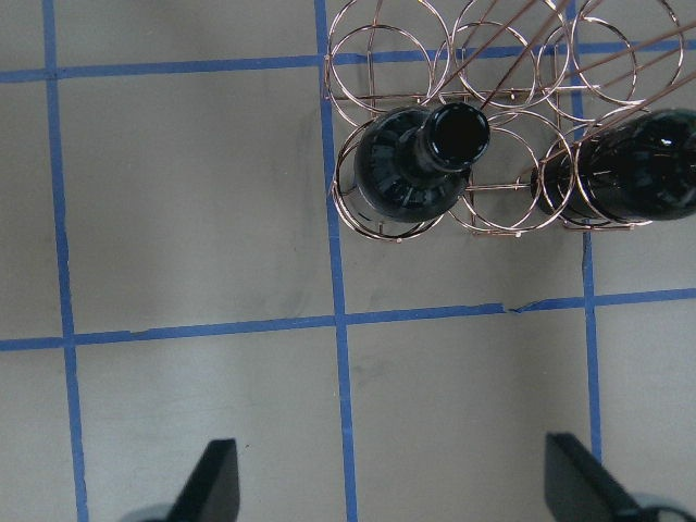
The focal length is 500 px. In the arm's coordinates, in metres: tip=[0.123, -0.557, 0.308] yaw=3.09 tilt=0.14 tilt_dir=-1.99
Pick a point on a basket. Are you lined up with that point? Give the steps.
Basket: pixel (512, 64)
Where the gripper would land: (348, 336)
Gap right in the image ≈ 0.156 m
Gap up in the image ≈ 0.252 m
Image right, in the arm's axes = (cos(yaw), sin(yaw)) = (cos(3.09), sin(3.09)) = (-0.999, 0.052)
Image up, in the arm's axes = (-sin(yaw), cos(yaw)) = (-0.052, -0.999)
Move = gap right × image right + gap up × image up = 0.156 × (-0.999, 0.052) + 0.252 × (-0.052, -0.999) = (-0.169, -0.244) m
Goal = tip + move = (0.123, -0.557) + (-0.169, -0.244) = (-0.046, -0.801) m
Length of the move = √((-0.169)² + (-0.244)²) = 0.297 m
Lined up (within 0.02 m)? 0.297 ≥ 0.02, so no
